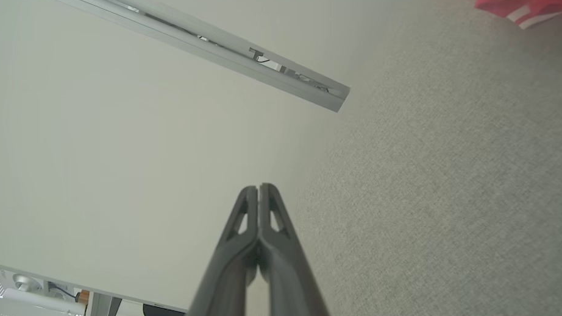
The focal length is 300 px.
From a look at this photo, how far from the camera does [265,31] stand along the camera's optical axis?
0.69 meters

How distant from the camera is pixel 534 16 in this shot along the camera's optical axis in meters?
0.20

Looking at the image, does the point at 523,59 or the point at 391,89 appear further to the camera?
the point at 391,89

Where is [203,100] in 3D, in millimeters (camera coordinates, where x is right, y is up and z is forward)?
(-199, 149, 763)

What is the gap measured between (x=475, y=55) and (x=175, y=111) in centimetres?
68.3

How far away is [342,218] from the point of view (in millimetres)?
320

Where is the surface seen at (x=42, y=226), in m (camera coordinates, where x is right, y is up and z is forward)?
(-0.798, -0.229, 0.929)

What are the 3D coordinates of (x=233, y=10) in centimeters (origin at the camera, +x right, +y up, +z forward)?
(-10.6, 32.8, 66.8)

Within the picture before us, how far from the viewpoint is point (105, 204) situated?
90.5 centimetres

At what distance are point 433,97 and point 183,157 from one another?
70.5cm

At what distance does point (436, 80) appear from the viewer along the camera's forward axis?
26.9 cm

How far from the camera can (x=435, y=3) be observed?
315 millimetres

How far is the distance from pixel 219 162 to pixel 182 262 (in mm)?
446

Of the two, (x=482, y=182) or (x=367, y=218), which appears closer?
(x=482, y=182)

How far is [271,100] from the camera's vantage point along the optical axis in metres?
0.77

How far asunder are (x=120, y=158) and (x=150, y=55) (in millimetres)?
312

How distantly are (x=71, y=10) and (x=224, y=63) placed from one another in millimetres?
364

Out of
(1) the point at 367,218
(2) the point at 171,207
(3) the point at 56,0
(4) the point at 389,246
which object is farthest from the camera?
(2) the point at 171,207

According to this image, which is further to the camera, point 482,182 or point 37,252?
point 37,252

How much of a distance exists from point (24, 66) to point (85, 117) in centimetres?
18.2

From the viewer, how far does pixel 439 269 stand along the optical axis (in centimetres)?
19.9

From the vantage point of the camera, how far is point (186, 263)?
41.31 inches

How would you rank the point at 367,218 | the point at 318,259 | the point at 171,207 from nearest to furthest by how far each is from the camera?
1. the point at 367,218
2. the point at 318,259
3. the point at 171,207
